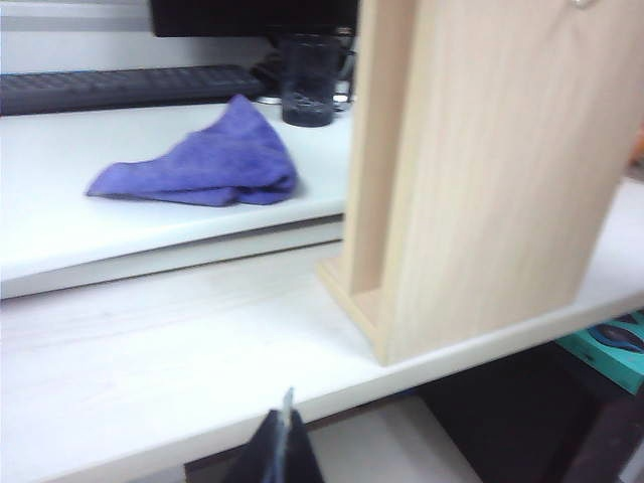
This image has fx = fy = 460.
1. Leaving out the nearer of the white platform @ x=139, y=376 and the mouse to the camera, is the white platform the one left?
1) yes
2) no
2)
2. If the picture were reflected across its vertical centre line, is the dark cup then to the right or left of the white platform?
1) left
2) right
1)
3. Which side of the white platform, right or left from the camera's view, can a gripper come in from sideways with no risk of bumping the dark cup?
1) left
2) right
1)
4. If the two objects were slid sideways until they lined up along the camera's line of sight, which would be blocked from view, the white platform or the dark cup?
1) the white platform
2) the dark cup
2)
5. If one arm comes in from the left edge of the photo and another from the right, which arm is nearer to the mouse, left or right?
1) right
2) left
1)
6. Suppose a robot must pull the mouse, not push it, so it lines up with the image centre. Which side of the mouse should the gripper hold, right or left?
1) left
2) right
1)
